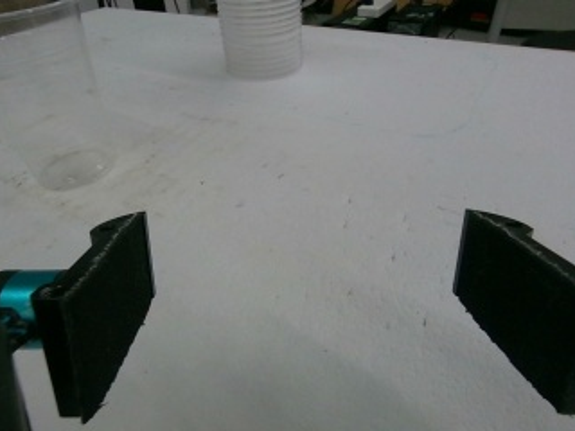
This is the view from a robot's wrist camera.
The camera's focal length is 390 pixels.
| deeper object, the surface at (365, 24) vs the surface at (534, 124) | The surface at (365, 24). |
| farther from lens, the surface at (248, 363) or the surface at (327, 275) | The surface at (327, 275). |
| sensor-to-surface at (320, 307) distance | 15 cm. |
| less depth (the surface at (6, 83) vs the surface at (148, 20)) | The surface at (6, 83). |
